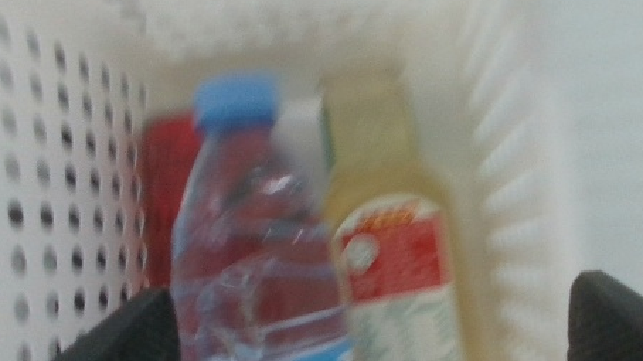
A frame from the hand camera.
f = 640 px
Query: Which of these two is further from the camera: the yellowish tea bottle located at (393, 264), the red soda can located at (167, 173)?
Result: The red soda can
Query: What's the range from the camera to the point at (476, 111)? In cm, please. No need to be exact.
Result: 31 centimetres
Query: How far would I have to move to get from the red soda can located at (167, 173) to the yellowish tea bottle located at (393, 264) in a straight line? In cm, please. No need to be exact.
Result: 11 centimetres
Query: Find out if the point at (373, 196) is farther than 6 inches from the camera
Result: Yes
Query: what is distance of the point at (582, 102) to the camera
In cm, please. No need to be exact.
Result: 30 centimetres
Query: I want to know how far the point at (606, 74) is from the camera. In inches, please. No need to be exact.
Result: 12 inches
